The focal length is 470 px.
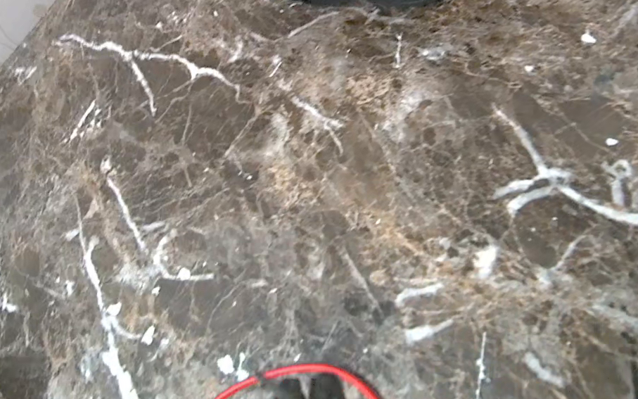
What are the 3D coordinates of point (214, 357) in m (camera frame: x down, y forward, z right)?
(0.081, 0.278, -0.058)

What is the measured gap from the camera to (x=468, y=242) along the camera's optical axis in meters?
0.235

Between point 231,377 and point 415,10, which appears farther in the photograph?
point 415,10

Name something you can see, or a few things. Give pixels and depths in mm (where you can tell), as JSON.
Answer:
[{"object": "table", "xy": [512, 226], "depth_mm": 228}, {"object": "red cable", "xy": [366, 393]}]

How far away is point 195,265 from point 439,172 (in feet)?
0.526

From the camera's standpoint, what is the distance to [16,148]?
0.463 meters

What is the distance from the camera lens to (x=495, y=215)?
0.233m

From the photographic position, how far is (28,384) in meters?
0.338

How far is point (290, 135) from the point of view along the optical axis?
0.308 meters

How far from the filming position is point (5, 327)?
0.371 m

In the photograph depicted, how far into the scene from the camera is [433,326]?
0.753 ft

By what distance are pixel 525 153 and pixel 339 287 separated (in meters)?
0.114

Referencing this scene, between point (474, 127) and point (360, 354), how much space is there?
12.3 cm

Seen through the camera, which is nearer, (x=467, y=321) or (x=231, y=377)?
(x=467, y=321)

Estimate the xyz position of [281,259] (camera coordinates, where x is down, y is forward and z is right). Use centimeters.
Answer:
(3.0, 27.9, -2.2)

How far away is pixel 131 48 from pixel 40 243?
180 mm

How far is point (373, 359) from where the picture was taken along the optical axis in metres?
0.238

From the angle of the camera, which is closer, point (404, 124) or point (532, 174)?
point (532, 174)
